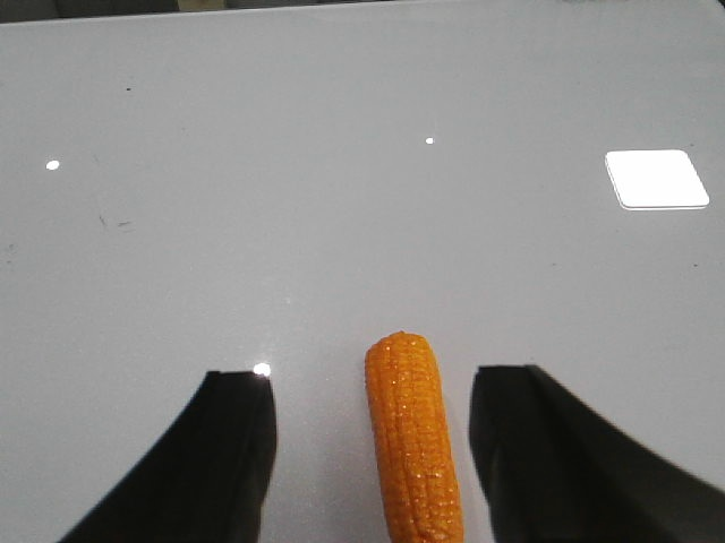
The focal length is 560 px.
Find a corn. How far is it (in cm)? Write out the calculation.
Position in the image: (419, 485)
Edges: (375, 445), (447, 434)
Size in the image = √((447 − 375)² + (445 − 434)²) = 73 px
Actual size ≈ 3.9 cm
Distance = focal length × actual size / size in the image = 560 × 3.9 / 73 = 29.9 cm
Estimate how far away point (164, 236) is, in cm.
46.3
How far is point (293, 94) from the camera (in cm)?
59.2
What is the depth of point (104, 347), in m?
0.393
